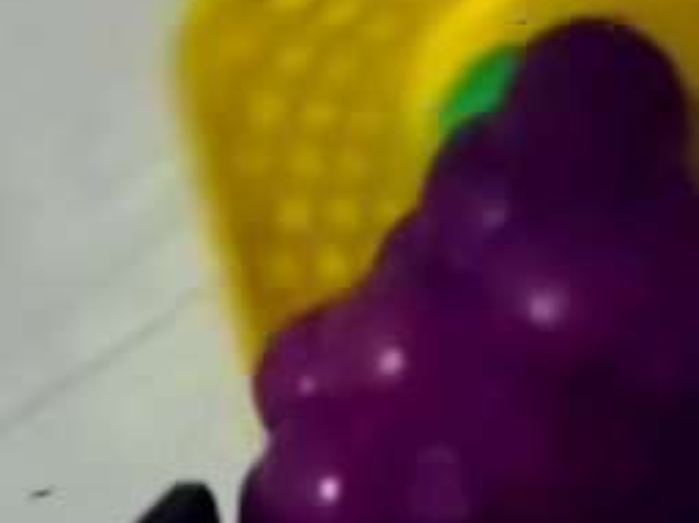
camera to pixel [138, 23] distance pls 38.9 cm
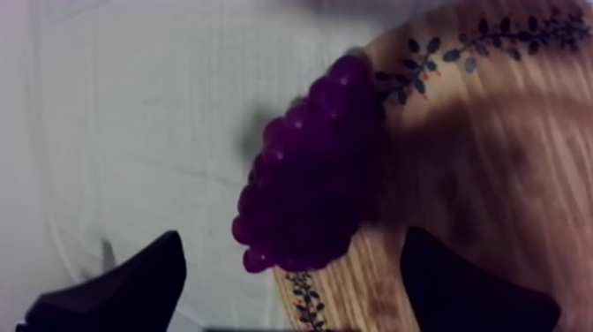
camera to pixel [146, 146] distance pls 28.8 cm
